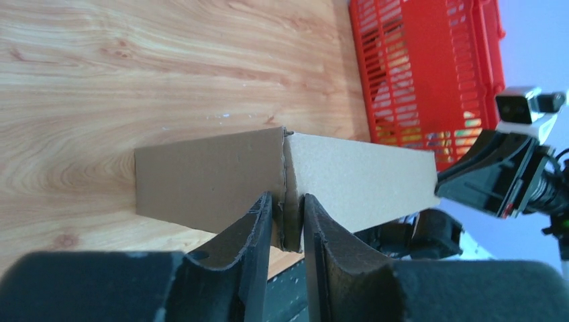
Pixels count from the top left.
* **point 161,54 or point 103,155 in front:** Point 103,155.
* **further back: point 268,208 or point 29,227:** Point 29,227.
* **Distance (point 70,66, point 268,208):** 22.6 centimetres.
